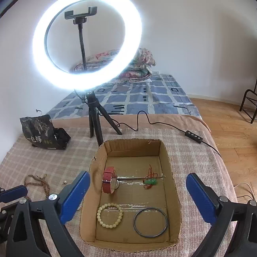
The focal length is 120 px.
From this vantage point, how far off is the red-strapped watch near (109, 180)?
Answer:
~234 millimeters
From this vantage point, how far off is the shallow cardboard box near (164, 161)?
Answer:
~285 millimeters
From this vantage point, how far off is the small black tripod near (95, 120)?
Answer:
~333 millimeters
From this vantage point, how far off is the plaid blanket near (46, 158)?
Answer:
~374 millimeters
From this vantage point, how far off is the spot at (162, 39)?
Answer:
~1141 millimeters
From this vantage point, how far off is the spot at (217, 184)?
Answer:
~233 millimeters
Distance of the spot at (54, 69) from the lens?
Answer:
~236 millimeters
